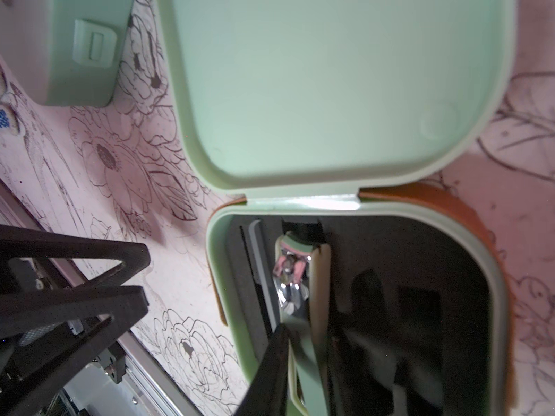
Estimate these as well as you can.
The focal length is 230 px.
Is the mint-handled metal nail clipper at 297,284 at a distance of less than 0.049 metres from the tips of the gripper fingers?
Yes
